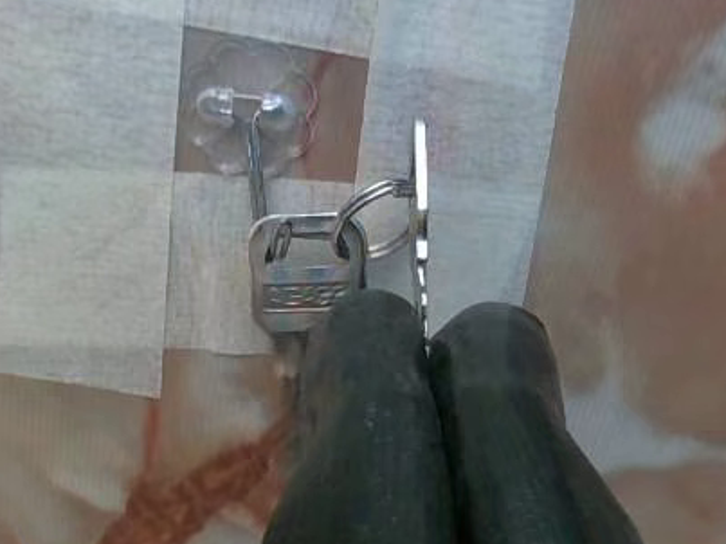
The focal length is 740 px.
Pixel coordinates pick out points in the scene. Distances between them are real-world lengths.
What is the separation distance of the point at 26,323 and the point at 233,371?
3.7 centimetres

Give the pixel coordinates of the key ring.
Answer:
(386, 215)

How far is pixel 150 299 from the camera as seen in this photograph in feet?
0.415

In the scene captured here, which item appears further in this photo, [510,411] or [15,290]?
[15,290]

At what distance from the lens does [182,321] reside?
128 mm

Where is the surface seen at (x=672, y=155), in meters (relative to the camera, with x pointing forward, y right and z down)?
(0.123, 0.052, -0.019)

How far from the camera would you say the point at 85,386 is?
5.18 inches

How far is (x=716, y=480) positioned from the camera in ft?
0.474

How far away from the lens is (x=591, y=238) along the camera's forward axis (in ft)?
0.416

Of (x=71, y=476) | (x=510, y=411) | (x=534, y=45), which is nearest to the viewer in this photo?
(x=510, y=411)

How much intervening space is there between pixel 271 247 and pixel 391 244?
2.0 centimetres

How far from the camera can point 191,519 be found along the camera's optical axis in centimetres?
14.3

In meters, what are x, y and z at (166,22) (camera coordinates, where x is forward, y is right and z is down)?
(0.113, -0.030, -0.038)

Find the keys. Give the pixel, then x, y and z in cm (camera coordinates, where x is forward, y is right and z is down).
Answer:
(308, 274), at (12.6, -0.9, 0.1)

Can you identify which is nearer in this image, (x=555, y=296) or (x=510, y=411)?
(x=510, y=411)

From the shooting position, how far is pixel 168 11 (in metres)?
0.112

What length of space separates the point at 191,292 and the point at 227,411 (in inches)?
0.95

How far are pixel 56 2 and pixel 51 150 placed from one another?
0.073 ft

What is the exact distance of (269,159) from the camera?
120mm
